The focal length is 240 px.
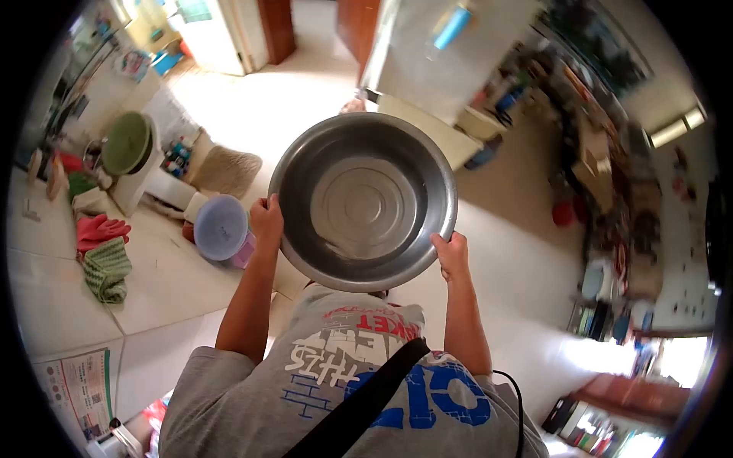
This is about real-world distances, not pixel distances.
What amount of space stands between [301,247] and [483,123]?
2.752ft

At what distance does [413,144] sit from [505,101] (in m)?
0.664

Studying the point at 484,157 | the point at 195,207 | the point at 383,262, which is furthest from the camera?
the point at 484,157

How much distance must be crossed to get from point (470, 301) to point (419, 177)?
33.6 centimetres

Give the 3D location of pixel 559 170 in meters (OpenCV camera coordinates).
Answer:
(1.776, -0.577, 1.566)

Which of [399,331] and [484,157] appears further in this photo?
[484,157]

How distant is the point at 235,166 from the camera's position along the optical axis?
1.338 metres

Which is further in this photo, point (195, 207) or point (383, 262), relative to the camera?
point (195, 207)

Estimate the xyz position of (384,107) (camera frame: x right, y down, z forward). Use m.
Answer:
(0.084, -0.594, 0.999)

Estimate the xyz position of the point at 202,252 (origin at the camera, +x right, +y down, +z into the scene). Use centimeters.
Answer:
(-79.5, 9.2, 93.3)

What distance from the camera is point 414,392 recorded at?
0.659 feet

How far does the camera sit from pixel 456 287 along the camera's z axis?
0.423 meters

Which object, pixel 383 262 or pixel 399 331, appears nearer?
pixel 399 331

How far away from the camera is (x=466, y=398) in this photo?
20.1 centimetres

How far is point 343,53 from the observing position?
1.615 meters

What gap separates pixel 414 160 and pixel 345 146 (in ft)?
0.557

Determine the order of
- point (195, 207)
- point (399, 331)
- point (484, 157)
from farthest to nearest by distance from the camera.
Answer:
point (484, 157), point (195, 207), point (399, 331)

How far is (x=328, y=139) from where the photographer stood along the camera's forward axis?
0.513m

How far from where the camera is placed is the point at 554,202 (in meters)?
1.606

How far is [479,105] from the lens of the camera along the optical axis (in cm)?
80.1

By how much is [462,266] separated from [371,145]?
1.122 ft

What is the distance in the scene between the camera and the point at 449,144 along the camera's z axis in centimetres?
103.0

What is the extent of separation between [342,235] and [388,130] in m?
0.280
